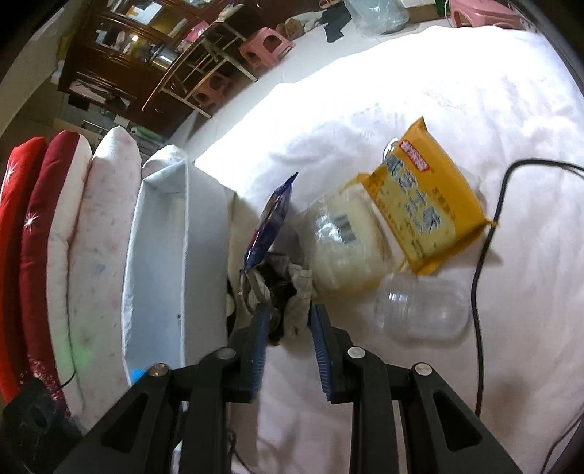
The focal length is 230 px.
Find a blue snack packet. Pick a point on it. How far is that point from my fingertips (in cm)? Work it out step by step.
Where the fingertips would meet: at (291, 317), depth ≈ 12.9 cm
Blue snack packet: at (274, 213), depth ≈ 18.4 cm
Forward = object depth − fingertip depth = 18.4 − 12.9 = 5.5 cm
Right of the fingertips ≈ -1.3 cm
Down from the fingertips ≈ -7.1 cm
Straight-line distance = √(forward² + right² + down²) = √(5.5² + (-1.3)² + (-7.1)²) = 9.1 cm
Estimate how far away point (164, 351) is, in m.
0.264
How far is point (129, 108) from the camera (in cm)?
155.5
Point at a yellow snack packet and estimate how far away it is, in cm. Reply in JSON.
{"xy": [429, 206], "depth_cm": 12.1}
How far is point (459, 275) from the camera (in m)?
0.126
